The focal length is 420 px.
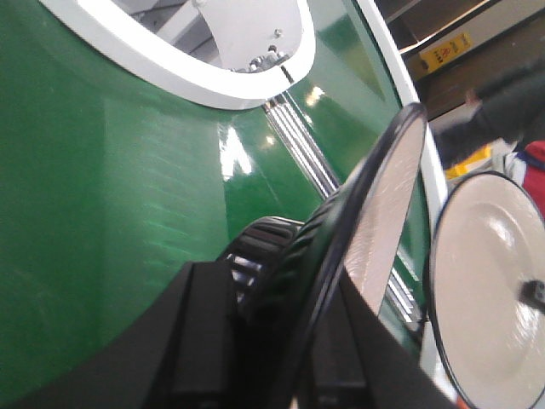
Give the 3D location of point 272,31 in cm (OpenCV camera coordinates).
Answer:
(2.0, -31.2, 85.1)

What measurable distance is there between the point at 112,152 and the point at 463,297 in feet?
1.141

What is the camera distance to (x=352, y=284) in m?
0.103

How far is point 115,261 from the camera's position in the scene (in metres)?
0.369

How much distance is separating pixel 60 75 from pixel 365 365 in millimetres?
413

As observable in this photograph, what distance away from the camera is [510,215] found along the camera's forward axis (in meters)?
0.418

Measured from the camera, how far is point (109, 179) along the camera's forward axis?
397mm

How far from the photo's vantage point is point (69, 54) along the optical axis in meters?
0.419

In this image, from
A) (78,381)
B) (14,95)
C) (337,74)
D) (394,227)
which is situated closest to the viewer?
(78,381)

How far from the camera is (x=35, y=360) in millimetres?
294

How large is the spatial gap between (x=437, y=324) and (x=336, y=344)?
0.300m

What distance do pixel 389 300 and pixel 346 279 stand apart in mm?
693

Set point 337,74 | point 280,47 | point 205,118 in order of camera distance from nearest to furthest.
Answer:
point 205,118
point 280,47
point 337,74

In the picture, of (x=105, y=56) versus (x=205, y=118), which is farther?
(x=205, y=118)

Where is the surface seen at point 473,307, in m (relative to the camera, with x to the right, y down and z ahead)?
(0.186, 0.107, 0.372)

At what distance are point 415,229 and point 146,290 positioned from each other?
2.369 ft

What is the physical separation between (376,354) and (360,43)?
3.928 ft

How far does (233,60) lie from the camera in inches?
35.94

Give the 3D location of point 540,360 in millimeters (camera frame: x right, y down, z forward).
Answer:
(269, 169, 406)

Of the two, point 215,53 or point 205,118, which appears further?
point 215,53

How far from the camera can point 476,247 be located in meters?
0.385

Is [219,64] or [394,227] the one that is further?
[219,64]

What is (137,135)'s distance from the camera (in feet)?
1.454
